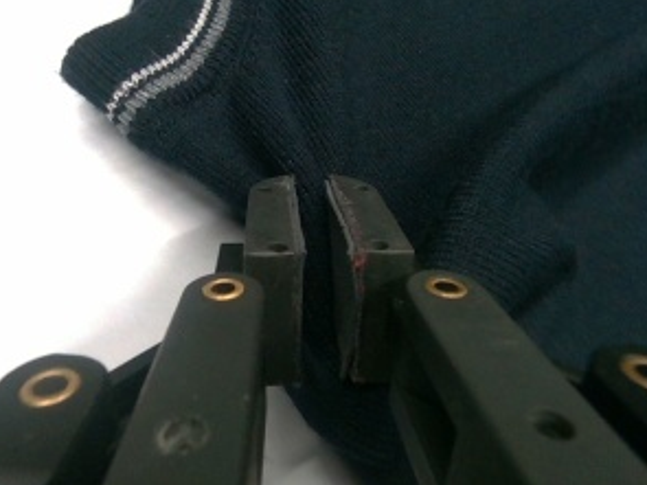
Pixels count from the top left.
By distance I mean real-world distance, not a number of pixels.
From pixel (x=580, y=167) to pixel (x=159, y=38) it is 0.16 metres.
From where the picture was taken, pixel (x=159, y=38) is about 0.13 metres away.
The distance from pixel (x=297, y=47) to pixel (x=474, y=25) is 0.09 metres.
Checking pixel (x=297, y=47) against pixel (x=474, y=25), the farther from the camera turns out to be pixel (x=474, y=25).
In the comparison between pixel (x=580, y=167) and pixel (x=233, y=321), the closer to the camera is pixel (x=233, y=321).
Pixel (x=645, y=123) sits 0.20 metres from the camera.
